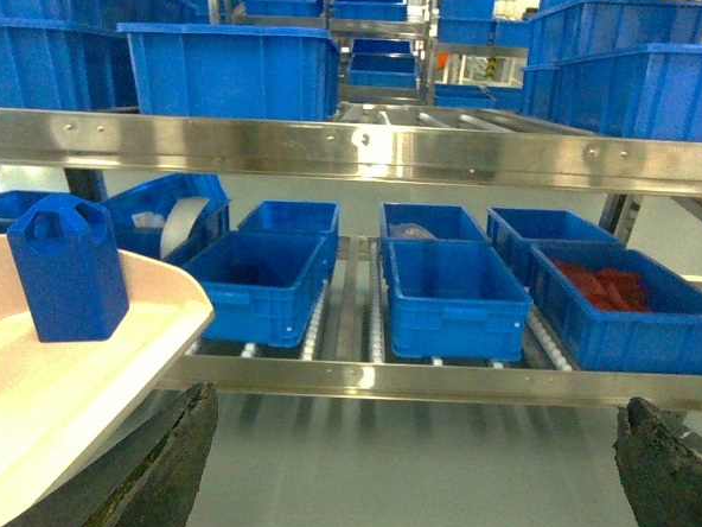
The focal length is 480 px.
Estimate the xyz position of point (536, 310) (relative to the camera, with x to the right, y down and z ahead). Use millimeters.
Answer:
(549, 138, 1382)

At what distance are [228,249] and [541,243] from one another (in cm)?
97.8

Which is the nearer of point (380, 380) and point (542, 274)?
point (380, 380)

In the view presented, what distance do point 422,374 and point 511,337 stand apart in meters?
0.230

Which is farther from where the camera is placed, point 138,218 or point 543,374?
point 138,218

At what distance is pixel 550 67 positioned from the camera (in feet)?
4.238

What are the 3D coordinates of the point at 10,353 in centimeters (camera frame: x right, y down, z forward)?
(-22.0, 5.8, 30.9)

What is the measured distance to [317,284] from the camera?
4.540 feet

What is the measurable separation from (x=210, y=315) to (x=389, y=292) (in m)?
1.002

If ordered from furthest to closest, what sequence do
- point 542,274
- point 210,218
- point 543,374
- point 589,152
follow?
1. point 210,218
2. point 542,274
3. point 543,374
4. point 589,152

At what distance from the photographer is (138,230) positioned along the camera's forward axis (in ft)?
4.820

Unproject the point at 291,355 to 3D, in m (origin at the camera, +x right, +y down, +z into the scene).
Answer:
(-0.153, 0.237, 1.229)

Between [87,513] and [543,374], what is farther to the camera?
[543,374]

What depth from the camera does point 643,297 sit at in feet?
4.308

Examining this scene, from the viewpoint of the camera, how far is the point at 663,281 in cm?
127.0

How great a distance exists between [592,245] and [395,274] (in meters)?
0.682

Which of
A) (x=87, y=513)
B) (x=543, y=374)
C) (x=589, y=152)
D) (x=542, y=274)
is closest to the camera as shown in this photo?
(x=87, y=513)

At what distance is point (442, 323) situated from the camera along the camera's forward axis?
109.3 centimetres

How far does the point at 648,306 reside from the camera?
129.7cm

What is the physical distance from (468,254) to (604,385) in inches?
21.22

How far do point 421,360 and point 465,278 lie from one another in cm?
35.6

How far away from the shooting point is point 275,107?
33.24 inches

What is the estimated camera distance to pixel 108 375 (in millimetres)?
292
